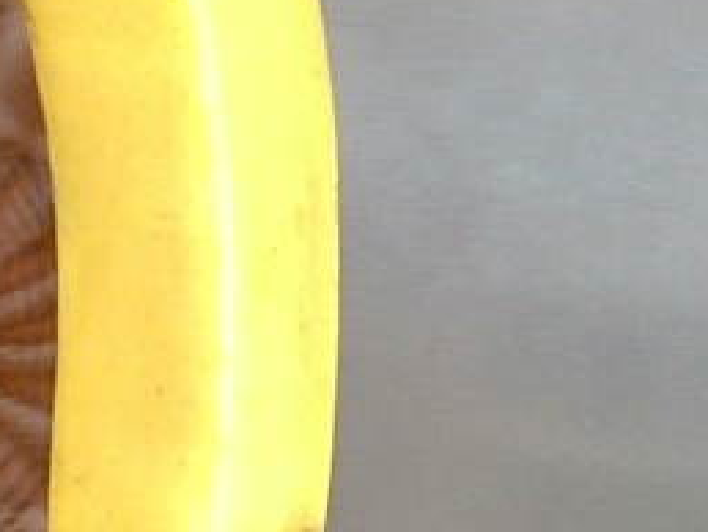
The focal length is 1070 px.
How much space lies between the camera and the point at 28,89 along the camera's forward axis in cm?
24.4

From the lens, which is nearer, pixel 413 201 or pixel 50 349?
pixel 50 349

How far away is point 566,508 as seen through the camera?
0.344 m

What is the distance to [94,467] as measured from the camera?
14.0cm

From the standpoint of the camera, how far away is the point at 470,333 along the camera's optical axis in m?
0.330

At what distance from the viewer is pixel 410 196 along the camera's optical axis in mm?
320

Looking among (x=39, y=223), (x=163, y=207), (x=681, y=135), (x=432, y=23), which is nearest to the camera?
(x=163, y=207)

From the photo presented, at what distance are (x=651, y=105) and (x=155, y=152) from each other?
0.777 ft

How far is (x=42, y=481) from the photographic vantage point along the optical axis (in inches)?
10.97

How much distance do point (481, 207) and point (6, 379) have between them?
5.80 inches

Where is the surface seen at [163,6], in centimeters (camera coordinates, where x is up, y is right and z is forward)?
(3.2, -2.4, 12.8)

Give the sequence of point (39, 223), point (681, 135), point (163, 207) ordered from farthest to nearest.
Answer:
1. point (681, 135)
2. point (39, 223)
3. point (163, 207)

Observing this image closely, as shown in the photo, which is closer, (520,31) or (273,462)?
(273,462)

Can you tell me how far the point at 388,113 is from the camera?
1.034 feet

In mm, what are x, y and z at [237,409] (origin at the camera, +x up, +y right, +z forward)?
(-18, -15, 135)

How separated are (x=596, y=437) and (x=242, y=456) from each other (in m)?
0.228

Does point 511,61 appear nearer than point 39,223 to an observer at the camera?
No

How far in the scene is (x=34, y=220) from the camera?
25.5 centimetres

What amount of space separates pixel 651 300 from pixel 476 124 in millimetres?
79

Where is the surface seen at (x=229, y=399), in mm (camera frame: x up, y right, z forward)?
(-17, -16, 134)

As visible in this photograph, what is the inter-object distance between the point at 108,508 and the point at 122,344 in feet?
0.072

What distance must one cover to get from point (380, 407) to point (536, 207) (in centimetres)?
7.7

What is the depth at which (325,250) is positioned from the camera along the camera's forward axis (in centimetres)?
14.4
